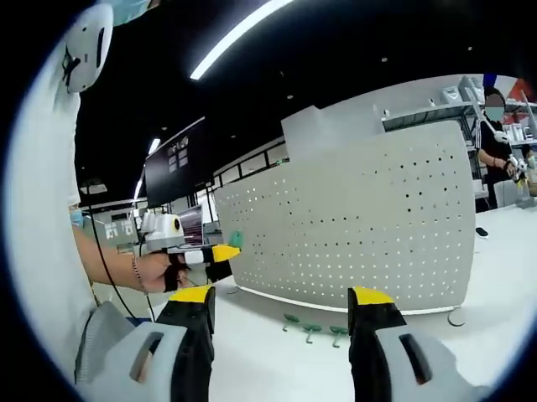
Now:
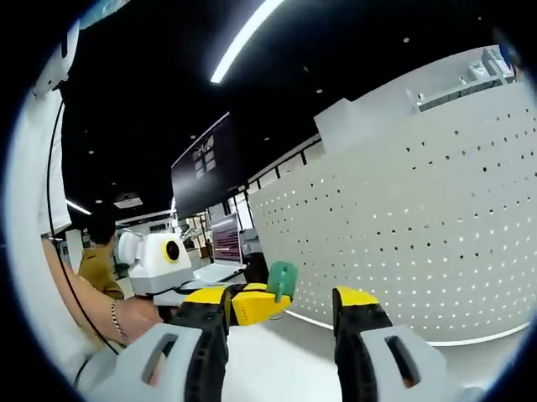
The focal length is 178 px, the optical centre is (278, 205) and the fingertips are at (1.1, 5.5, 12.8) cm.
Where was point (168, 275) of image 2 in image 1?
[175, 238]
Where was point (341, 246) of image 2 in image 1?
[296, 241]
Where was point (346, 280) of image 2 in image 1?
[299, 268]
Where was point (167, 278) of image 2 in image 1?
[174, 239]
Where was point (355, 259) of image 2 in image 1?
[307, 251]
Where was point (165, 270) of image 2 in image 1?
[174, 235]
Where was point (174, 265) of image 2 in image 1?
[177, 233]
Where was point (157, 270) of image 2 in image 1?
[170, 234]
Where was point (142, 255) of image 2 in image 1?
[159, 225]
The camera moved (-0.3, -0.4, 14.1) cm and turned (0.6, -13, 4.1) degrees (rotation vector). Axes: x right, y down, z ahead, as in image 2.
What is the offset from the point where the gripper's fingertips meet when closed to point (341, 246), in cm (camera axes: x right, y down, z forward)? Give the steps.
Same point in image 1: (296, 241)
Lens distortion: too large to triangulate
Depth ≈ 29.1 cm
Right of the camera ≈ 10.9 cm
Down from the camera ≈ 7.2 cm
From the fingertips = (right, down, depth) − fingertips = (10.9, 7.2, 29.1) − (1.1, 5.5, 12.8) = (9.8, 1.7, 16.3) cm
Between the fingers? no
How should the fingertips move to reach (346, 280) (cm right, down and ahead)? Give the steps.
Same point in image 1: (299, 268)
Lens distortion: too large to triangulate
Depth ≈ 29.0 cm
Right of the camera ≈ 12.7 cm
Down from the camera ≈ 13.9 cm
From the fingertips = (right, down, depth) − fingertips = (12.7, 13.9, 29.0) − (1.1, 5.5, 12.8) = (11.6, 8.4, 16.2) cm
Between the fingers? no
